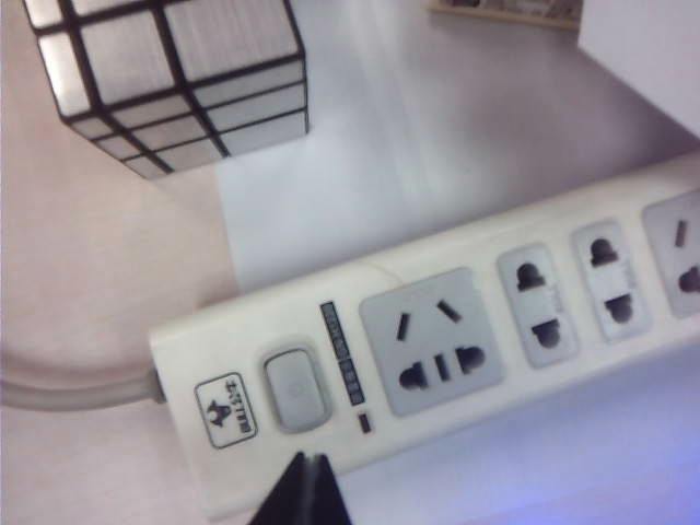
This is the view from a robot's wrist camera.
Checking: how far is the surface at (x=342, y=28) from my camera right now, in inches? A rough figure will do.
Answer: 7 inches
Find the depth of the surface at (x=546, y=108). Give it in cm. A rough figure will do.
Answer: 18 centimetres
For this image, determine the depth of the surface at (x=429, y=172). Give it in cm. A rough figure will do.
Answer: 18 centimetres
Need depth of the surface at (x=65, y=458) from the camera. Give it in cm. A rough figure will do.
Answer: 16 centimetres
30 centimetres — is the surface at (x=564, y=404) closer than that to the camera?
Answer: yes
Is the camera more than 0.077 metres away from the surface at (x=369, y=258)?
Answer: yes
